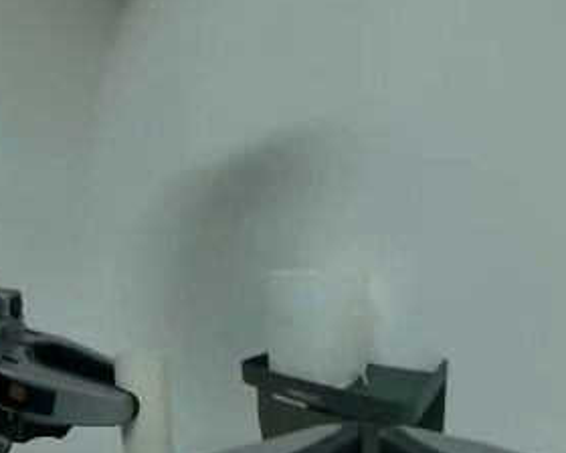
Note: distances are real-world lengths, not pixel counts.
Straight-line distance, pixel column 461, row 168 to pixel column 267, row 249: 25 cm.
Comparing how far pixel column 267, row 249 and pixel column 326, row 399 are from the camera, the nearer is pixel column 326, row 399.
Looking at pixel column 253, row 89 and pixel column 383, row 9, the one further back is pixel column 253, row 89.
The camera is separated from pixel column 286, row 39 by 44 cm.
Weighing pixel column 528, row 286 against pixel column 461, row 168 for camera distance, the nearer is pixel column 528, row 286.
Going straight from pixel column 528, row 286 to pixel column 286, row 39 covers 46 cm.
